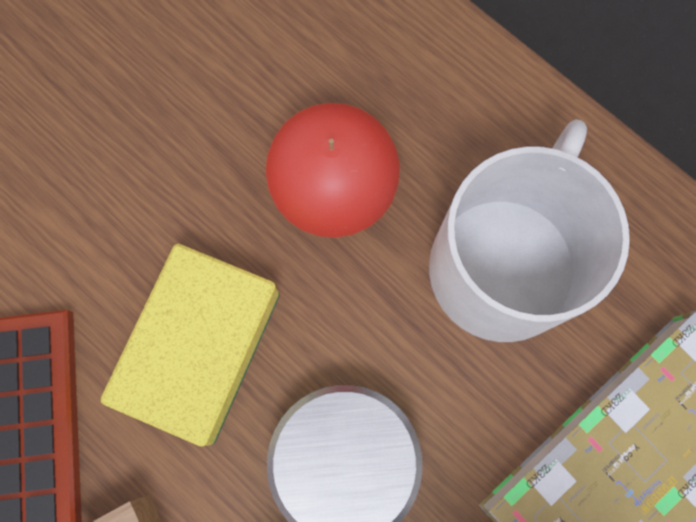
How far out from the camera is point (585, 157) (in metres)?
0.470

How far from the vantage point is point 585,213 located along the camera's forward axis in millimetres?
408

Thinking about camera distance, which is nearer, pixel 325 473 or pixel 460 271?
pixel 460 271

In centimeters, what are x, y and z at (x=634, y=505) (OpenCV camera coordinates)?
(15.4, 13.1, 39.1)

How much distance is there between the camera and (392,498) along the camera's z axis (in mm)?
390

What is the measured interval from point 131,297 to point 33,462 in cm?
10.8

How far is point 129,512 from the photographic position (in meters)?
0.385

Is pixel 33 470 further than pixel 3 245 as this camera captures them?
No

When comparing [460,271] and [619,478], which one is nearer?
[460,271]

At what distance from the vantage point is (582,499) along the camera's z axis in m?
0.392

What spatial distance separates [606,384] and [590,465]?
0.195 ft

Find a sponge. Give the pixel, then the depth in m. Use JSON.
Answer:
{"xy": [191, 346], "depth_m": 0.410}

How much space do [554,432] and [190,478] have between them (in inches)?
8.48

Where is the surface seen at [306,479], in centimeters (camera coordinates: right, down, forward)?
(-2.2, 11.8, 39.2)

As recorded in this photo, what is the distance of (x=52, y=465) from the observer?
411 mm

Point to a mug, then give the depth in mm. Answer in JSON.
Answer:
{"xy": [529, 242], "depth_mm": 453}

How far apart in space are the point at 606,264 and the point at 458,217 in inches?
4.06

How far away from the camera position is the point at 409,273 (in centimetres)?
45.3

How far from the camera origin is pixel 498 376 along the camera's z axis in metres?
0.439
